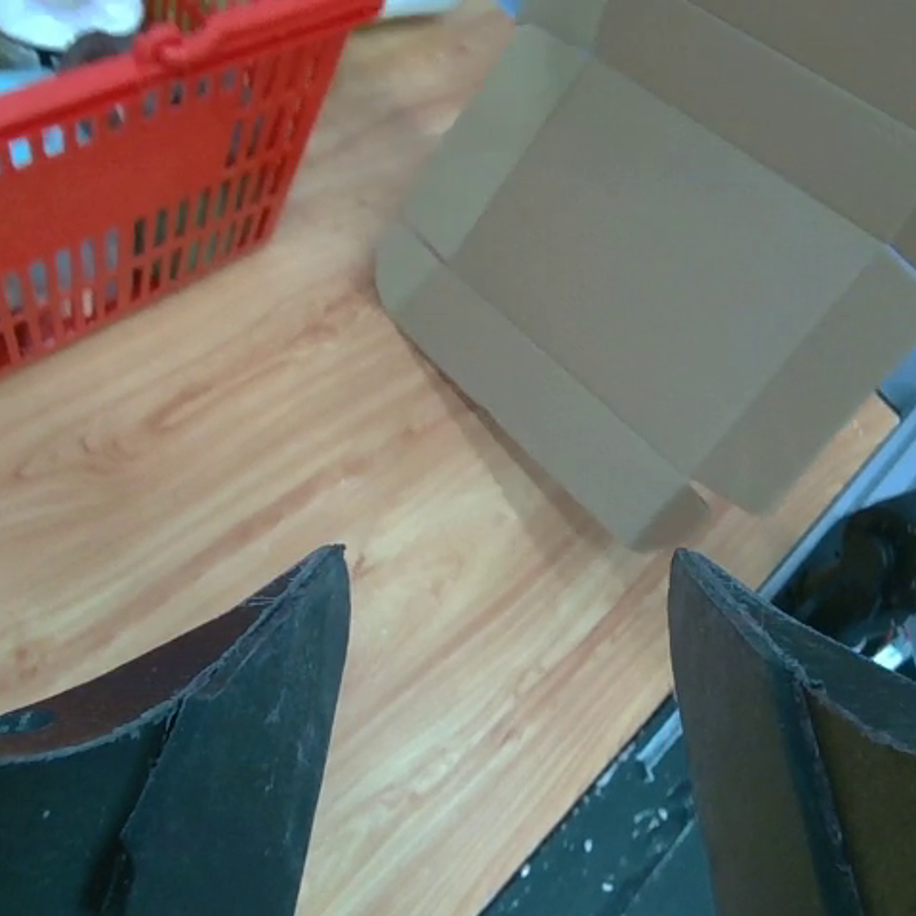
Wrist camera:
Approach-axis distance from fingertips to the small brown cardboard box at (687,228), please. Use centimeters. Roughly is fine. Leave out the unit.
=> 38
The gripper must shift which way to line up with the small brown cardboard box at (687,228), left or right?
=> right
